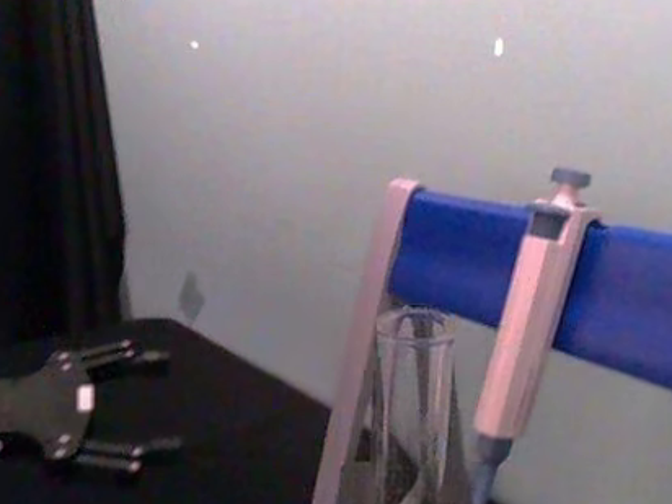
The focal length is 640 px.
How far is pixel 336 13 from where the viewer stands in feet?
1.936

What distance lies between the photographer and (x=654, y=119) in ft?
1.278

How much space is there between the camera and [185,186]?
86.3 cm

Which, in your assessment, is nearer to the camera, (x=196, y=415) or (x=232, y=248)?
(x=196, y=415)

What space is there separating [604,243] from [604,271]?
1.4 centimetres

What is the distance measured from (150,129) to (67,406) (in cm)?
57.8

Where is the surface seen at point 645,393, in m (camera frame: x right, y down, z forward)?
(0.207, 0.095, 0.415)

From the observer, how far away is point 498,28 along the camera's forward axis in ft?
1.525

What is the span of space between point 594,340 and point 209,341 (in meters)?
0.640

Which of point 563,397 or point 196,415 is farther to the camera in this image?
point 196,415

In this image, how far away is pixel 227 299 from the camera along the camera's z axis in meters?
0.828

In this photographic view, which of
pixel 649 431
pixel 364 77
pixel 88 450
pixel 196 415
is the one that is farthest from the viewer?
pixel 196 415

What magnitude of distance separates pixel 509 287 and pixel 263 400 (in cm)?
44.8

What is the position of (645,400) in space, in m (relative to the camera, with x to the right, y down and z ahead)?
(0.208, 0.100, 0.415)

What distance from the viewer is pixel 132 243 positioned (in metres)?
1.020

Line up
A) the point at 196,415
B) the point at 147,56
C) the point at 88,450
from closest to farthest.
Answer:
the point at 88,450 → the point at 196,415 → the point at 147,56

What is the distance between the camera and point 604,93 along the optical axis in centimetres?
41.2

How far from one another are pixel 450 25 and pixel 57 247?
0.742m

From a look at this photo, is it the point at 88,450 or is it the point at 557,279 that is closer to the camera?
the point at 557,279

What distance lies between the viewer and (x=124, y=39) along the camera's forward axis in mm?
920

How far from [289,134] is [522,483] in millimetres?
404

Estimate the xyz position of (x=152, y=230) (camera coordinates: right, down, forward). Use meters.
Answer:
(-0.268, -0.030, 0.961)

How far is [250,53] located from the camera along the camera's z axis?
0.701 meters
